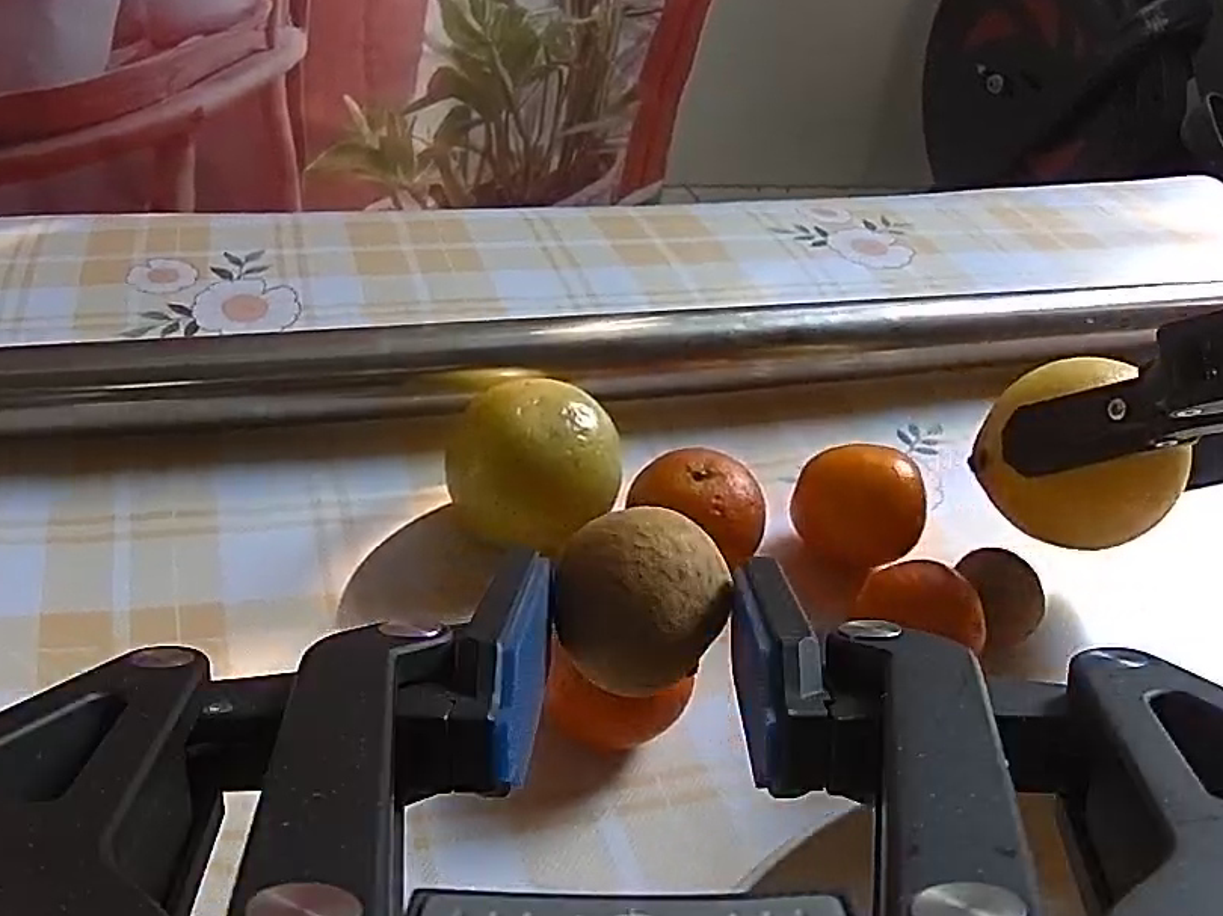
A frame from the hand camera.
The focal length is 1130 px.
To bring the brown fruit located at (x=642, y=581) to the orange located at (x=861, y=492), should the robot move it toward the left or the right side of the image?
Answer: Right
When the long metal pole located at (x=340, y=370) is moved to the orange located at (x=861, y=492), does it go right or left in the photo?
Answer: Right
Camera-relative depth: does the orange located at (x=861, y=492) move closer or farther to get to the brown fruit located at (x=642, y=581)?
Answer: Closer
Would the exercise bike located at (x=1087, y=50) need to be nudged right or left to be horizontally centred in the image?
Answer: Left
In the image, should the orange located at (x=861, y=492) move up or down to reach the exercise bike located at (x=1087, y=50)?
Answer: Up
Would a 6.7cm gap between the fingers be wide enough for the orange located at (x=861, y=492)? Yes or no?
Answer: Yes
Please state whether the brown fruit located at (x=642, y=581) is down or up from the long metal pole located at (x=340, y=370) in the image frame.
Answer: Down
